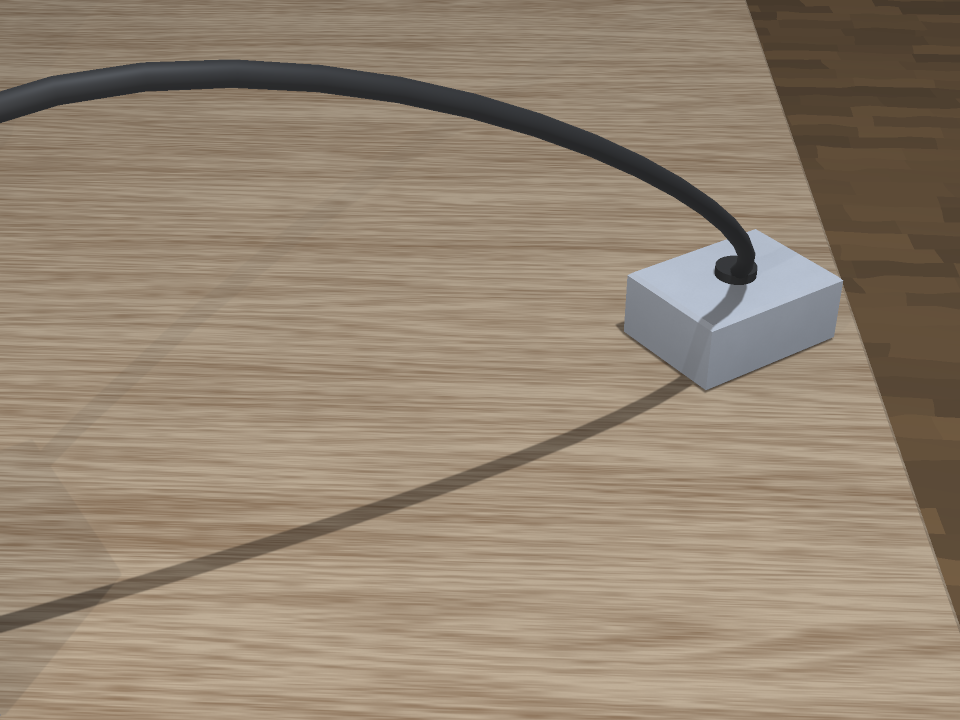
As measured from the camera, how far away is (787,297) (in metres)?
0.70

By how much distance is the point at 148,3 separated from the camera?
115.6 centimetres

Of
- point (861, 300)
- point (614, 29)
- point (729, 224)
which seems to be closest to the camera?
point (729, 224)

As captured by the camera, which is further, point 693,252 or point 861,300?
point 861,300

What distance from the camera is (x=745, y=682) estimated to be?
53.5 centimetres

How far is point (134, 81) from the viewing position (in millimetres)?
407

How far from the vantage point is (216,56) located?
106.0cm

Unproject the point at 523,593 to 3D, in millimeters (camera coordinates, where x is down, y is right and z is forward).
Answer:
(95, 18, 576)

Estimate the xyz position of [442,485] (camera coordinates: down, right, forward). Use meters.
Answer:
(0.056, -0.017, 0.634)

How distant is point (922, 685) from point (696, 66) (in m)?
0.61

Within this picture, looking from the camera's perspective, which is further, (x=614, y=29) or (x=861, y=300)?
(x=861, y=300)

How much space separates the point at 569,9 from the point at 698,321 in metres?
0.53

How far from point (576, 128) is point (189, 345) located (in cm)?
29.6

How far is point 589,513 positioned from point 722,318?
0.13 metres

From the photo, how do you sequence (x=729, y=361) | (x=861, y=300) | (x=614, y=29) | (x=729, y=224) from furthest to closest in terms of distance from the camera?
(x=861, y=300) → (x=614, y=29) → (x=729, y=361) → (x=729, y=224)

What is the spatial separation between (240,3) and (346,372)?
21.71 inches

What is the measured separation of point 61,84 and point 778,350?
16.43 inches

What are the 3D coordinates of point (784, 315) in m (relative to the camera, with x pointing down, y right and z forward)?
(-0.022, 0.150, 0.700)

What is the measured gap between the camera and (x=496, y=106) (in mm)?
480

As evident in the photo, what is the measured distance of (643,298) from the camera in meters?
0.71

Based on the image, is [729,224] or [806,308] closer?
[729,224]

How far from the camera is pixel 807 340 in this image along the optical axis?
721 mm

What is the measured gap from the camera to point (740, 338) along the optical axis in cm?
68.9
